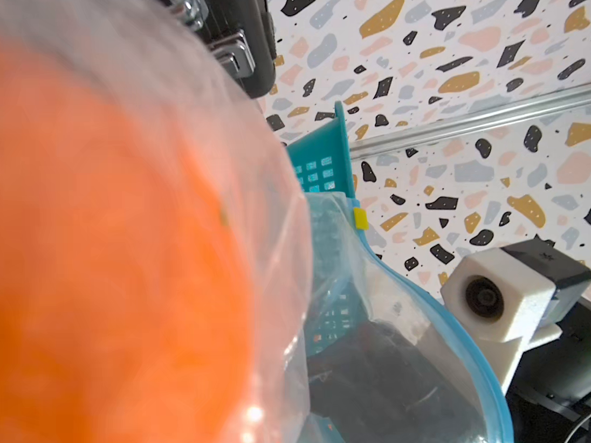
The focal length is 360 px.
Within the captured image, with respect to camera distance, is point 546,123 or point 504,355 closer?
point 504,355

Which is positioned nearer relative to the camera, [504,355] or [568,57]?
[504,355]

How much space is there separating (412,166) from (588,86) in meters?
0.293

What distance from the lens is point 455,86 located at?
0.752 m

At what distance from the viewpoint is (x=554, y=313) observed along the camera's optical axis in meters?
0.195

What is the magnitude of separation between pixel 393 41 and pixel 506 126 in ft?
1.203

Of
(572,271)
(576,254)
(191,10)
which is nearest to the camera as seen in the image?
(191,10)

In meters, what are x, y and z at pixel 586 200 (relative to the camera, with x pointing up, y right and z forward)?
(0.025, 0.506, 0.821)

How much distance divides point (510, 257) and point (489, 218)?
700 millimetres

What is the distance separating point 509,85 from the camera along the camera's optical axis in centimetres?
78.5

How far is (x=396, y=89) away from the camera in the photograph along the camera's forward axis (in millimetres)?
722

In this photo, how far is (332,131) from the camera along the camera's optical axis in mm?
346

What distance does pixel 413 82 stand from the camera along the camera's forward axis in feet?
2.347

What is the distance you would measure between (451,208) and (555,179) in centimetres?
17.0

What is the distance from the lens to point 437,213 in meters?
0.850

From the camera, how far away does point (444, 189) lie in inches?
33.74

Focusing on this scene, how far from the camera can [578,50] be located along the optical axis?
2.373ft

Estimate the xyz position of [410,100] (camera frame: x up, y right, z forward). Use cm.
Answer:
(20.0, 19.4, 76.6)

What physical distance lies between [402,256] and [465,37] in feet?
1.239

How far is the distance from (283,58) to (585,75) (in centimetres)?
54.3

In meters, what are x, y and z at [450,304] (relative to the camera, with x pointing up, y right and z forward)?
(-0.040, 0.074, 0.203)

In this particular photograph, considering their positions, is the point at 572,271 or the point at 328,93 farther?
the point at 328,93

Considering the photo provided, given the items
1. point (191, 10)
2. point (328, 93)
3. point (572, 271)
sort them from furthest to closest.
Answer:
point (328, 93) → point (572, 271) → point (191, 10)
